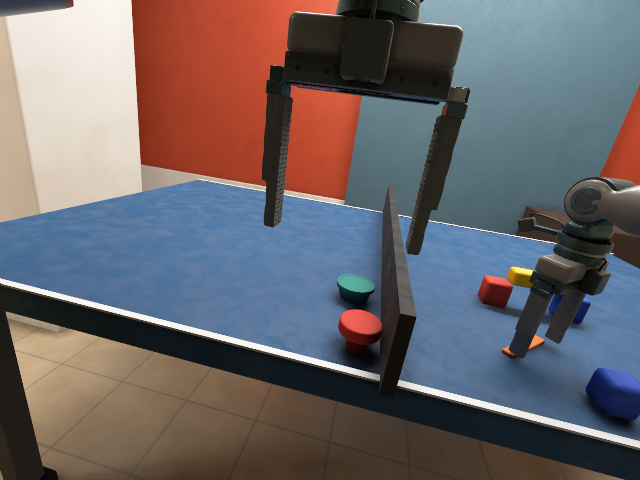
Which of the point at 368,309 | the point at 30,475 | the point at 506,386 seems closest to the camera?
the point at 506,386

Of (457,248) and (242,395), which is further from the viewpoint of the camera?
(242,395)

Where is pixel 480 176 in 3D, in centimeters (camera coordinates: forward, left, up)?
(238.2, -124.7, 49.3)

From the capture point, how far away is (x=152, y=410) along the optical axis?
119.5cm

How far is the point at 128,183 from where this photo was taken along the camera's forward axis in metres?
1.74

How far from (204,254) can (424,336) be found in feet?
1.76

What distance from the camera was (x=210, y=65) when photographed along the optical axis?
262.0cm

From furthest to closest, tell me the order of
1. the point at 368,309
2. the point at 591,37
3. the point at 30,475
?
the point at 591,37, the point at 30,475, the point at 368,309

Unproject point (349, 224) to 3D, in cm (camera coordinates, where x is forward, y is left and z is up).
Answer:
(119.6, -11.5, 6.0)

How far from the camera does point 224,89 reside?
2.66 meters

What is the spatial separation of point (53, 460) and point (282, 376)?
3.522 feet

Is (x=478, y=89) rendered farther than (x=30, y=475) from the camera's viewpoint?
Yes

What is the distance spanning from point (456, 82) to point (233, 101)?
5.914 feet

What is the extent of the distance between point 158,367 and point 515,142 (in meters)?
2.68

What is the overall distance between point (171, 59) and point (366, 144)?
1.86m

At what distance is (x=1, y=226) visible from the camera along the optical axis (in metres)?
0.75

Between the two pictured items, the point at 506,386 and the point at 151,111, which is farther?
the point at 151,111

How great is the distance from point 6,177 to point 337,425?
1.71 m

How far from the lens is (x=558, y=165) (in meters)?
2.26

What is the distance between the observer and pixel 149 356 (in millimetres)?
1449

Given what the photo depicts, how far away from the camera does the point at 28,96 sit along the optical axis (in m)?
1.18

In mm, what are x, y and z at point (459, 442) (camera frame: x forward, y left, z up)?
(1247, -567, -824)

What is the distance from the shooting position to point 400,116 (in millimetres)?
2363
